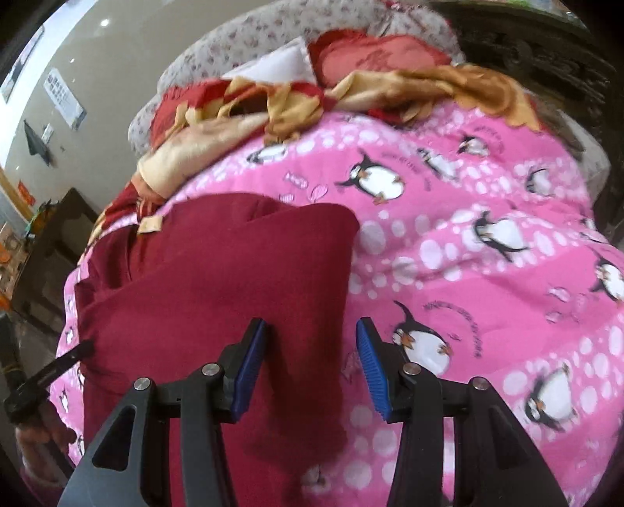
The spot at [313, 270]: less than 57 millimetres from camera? no
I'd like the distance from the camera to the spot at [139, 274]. around 210 millimetres
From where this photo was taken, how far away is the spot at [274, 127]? around 235 millimetres
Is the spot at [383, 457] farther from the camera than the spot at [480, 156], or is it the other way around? the spot at [480, 156]
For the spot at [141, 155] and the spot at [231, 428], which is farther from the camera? the spot at [141, 155]
